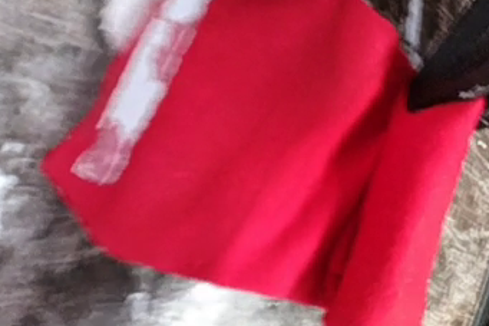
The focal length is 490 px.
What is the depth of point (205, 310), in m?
0.12
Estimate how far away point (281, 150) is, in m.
0.13
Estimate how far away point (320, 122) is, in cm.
13.1
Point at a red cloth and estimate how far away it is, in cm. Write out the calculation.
Pixel: (281, 174)
Edge pixels: (212, 280), (383, 19)
Span in the image = √((383 − 212)² + (280 − 19)²) = 312 px
Actual span ≈ 8.6 cm
Depth = focal length × actual span ÷ span in the image = 490 × 8.6 ÷ 312 = 13.5 cm
